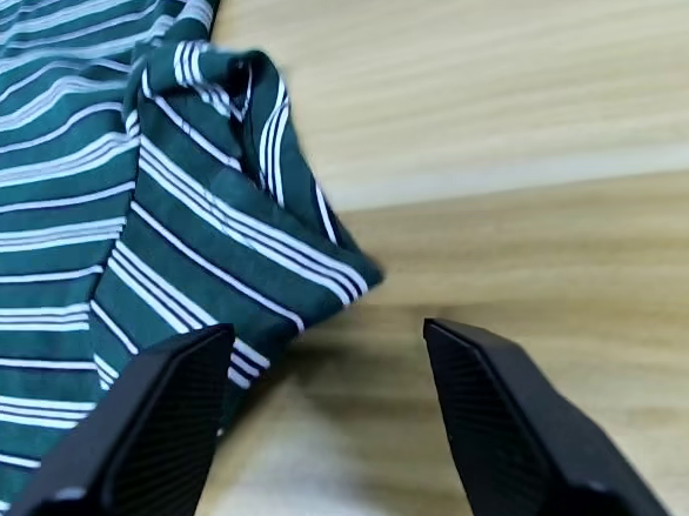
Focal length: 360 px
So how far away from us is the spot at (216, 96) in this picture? 15.6 cm
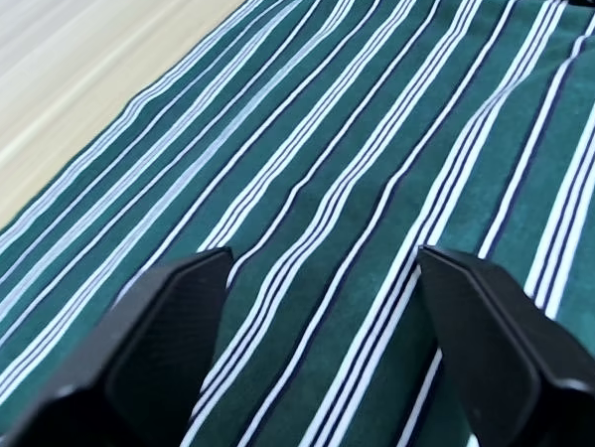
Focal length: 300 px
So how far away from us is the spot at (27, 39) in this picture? 31.6 cm
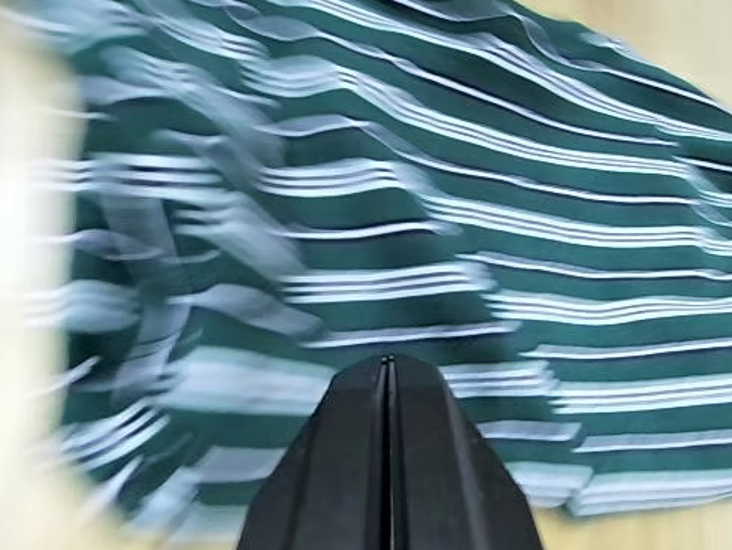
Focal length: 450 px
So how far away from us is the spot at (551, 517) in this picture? 14.9 cm
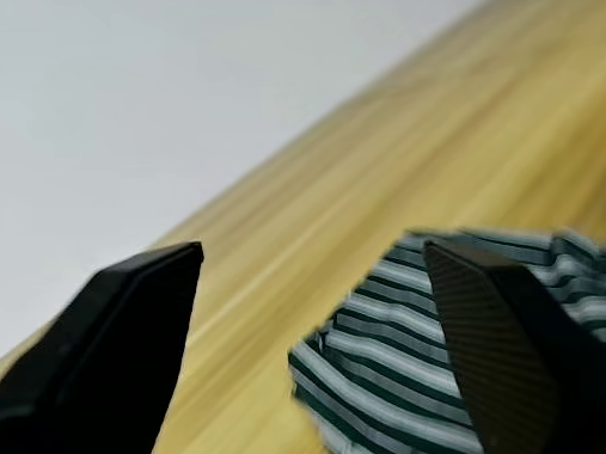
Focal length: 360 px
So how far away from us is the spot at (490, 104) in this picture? 51.5 cm
